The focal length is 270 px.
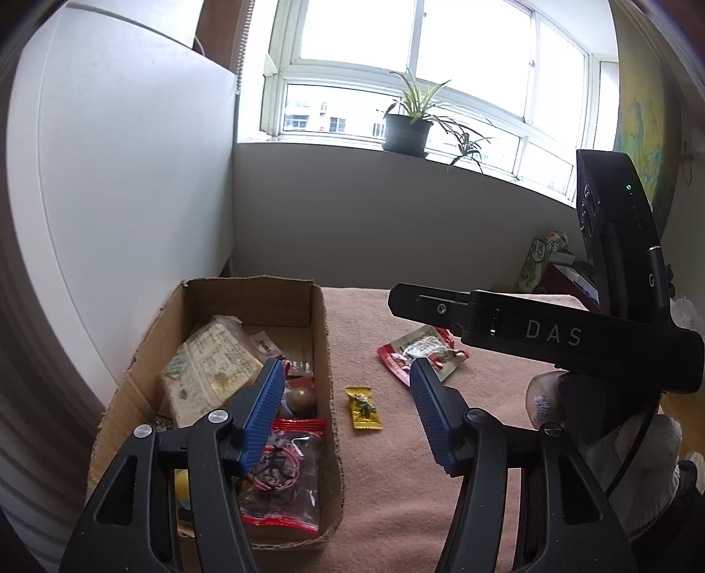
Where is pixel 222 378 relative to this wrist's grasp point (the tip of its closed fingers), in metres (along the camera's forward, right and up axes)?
(0.038, -0.087, -0.025)

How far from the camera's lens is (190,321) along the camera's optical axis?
286 mm

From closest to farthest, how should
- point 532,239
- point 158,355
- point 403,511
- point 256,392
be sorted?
point 256,392, point 403,511, point 158,355, point 532,239

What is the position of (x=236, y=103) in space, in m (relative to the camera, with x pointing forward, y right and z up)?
(0.548, -0.295, 0.503)

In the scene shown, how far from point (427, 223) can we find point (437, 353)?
2.029ft

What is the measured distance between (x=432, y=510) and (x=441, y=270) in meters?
0.854

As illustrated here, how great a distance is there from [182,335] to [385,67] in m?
1.573

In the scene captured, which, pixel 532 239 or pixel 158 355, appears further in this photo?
pixel 532 239

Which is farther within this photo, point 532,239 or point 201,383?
point 532,239

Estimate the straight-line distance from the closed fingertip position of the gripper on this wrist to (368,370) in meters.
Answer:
0.162

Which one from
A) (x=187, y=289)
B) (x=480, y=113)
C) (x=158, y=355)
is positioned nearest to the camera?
(x=158, y=355)

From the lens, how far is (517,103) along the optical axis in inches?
47.98

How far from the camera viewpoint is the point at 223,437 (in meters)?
0.066

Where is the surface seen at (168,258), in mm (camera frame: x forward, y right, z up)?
(361, -283, 55)

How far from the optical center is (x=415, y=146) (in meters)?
0.696

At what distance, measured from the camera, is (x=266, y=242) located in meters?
0.788

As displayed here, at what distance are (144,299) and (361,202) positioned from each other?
62.6cm

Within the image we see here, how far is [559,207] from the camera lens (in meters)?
0.832

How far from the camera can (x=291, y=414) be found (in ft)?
0.677

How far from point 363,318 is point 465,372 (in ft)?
0.490

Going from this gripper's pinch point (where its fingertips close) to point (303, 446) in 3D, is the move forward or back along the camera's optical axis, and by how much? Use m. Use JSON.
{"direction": "forward", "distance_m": 0.025}

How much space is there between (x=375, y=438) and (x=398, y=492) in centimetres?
5.5

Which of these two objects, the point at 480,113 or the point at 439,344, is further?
the point at 480,113

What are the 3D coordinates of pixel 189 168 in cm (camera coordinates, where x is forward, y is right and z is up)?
(38.8, -28.3, 22.2)

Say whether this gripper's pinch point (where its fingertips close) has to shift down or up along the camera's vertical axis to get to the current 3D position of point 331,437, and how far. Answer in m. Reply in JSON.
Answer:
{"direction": "down", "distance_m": 0.058}

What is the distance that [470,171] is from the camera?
73.7cm

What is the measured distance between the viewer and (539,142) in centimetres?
133.3
